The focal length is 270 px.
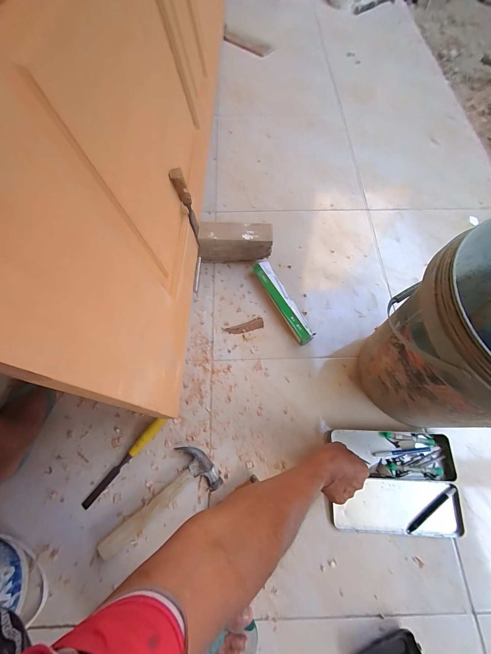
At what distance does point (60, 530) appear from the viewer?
556mm

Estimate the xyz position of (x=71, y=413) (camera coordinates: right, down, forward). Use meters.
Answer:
(-0.410, 0.204, 0.645)

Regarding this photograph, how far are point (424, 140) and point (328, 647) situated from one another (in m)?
1.539

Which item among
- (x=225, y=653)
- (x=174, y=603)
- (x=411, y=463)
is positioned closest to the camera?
(x=174, y=603)

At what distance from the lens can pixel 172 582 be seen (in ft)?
0.751

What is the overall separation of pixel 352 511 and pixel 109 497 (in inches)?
20.14

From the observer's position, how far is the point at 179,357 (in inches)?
21.79

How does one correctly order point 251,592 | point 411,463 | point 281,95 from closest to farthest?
point 251,592
point 411,463
point 281,95

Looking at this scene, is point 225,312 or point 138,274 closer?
point 138,274

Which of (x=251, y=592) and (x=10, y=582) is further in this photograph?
(x=10, y=582)

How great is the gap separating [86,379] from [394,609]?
0.679 meters

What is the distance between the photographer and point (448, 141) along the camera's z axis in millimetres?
1067

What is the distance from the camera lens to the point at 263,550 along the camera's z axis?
0.294m

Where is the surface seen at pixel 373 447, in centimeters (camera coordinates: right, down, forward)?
(28.9, 27.3, 61.8)

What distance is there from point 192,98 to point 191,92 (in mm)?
13

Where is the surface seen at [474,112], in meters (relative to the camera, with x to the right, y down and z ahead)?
(0.919, -0.860, 1.094)

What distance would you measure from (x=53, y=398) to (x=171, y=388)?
11.36 inches

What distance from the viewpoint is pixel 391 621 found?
49.8 cm

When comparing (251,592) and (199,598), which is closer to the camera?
(199,598)

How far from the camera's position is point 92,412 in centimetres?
64.4

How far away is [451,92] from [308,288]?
117.2 cm

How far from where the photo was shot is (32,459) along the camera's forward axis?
61.0cm

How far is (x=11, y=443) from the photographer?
1.730ft
